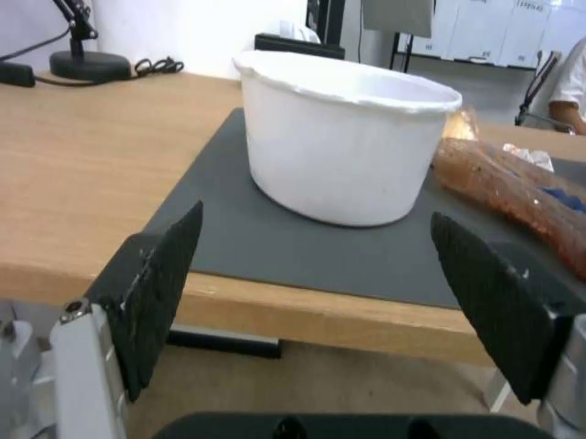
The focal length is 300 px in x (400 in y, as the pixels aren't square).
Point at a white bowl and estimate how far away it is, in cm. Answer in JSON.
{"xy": [342, 133], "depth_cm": 23.0}
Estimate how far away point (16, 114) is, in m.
0.41
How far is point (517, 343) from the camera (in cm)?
8.0
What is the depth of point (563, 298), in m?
0.07
